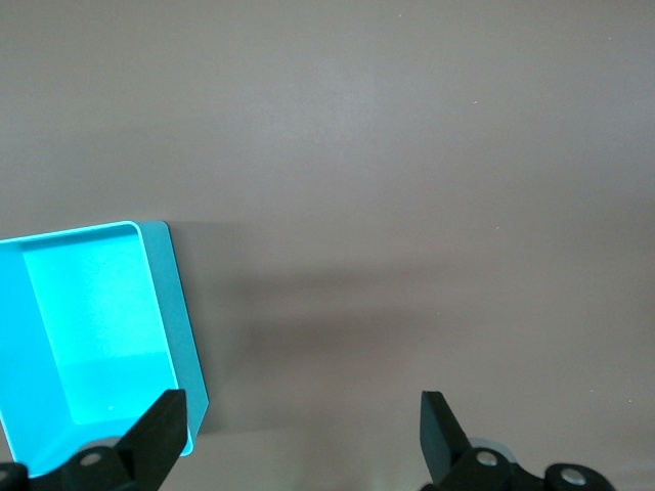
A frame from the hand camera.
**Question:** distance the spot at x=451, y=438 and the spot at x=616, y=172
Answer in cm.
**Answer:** 60.7 centimetres.

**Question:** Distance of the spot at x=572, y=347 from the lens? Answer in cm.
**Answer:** 61.2 centimetres.

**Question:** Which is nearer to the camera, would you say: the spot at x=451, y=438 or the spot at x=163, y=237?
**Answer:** The spot at x=451, y=438.

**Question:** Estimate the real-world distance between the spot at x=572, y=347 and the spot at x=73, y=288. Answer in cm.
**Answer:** 77.0 centimetres.

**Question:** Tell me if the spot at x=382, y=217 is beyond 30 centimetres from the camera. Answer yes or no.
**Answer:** Yes.

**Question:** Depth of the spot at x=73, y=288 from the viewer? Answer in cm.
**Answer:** 59.3 centimetres.

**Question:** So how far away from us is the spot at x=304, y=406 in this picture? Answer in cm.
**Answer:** 63.0 centimetres.

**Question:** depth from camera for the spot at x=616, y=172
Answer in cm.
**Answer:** 56.4 centimetres.

